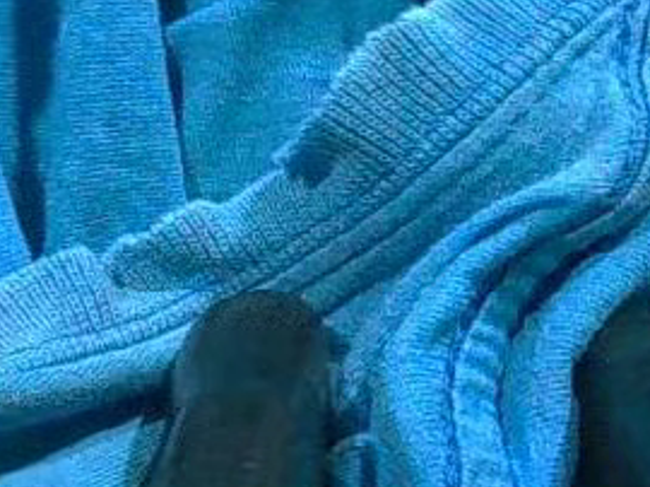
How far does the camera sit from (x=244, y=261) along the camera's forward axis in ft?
0.329

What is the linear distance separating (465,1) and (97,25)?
4.6 centimetres

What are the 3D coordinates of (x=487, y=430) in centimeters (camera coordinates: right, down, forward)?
(1.5, 1.7, 8.8)

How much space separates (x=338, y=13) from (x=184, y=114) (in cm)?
2.3

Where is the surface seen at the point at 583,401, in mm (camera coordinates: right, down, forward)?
(24, 15, 89)

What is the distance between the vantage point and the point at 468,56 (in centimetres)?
9.4

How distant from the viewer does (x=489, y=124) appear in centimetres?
9.4

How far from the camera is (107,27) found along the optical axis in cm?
11.8

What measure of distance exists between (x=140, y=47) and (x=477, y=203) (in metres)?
0.047

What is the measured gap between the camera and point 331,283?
100 mm

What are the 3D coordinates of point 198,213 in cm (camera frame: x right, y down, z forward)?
(-1.3, -0.3, 10.1)

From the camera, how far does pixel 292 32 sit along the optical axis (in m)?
0.122

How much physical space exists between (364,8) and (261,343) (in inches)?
1.92

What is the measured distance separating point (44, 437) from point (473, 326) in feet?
0.145

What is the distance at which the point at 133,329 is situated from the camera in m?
0.100

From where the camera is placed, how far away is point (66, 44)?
11.7 centimetres

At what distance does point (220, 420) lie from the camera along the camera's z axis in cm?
8.1

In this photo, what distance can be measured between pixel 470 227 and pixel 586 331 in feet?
0.049
